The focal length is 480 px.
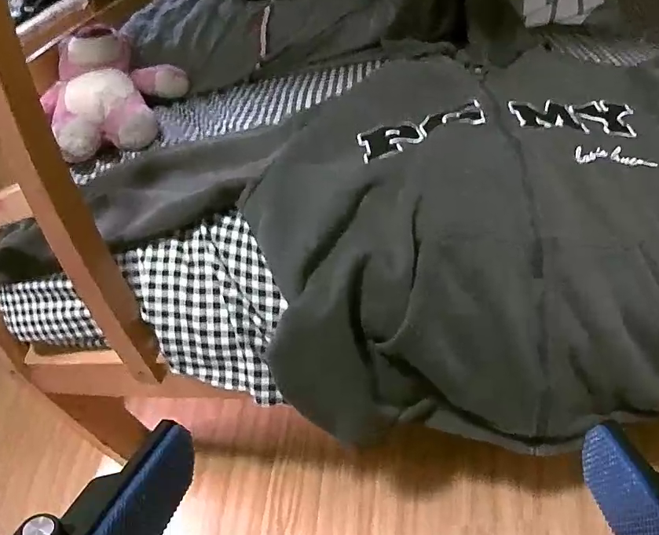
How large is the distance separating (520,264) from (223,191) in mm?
303

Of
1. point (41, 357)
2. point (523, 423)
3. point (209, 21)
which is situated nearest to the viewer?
point (523, 423)

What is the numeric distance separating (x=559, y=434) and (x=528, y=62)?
18.41 inches

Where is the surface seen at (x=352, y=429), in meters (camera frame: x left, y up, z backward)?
(-0.021, -0.161, -0.463)

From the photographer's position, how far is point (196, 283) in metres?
0.478

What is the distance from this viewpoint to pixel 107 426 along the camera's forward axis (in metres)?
0.809

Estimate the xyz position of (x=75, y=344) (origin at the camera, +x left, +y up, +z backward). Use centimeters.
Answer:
(33.2, -9.3, -55.7)

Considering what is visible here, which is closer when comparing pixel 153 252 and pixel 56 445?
pixel 153 252

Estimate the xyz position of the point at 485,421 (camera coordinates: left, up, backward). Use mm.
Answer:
(-154, -154, -446)

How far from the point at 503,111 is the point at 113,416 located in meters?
0.830

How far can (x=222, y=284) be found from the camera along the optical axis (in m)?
0.468

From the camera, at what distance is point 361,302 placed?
409 millimetres

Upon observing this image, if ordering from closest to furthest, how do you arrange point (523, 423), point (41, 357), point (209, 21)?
point (523, 423) → point (41, 357) → point (209, 21)

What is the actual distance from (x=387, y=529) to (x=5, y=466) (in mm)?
972

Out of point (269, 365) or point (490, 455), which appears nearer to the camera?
point (269, 365)

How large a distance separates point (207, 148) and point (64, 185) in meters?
0.218

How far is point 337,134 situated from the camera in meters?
0.521

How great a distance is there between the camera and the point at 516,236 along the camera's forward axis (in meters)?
0.384

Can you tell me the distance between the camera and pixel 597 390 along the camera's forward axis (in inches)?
15.36

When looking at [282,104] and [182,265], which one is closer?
[182,265]

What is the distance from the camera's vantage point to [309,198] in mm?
453

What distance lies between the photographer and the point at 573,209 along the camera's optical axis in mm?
378

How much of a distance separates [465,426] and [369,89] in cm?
40.8
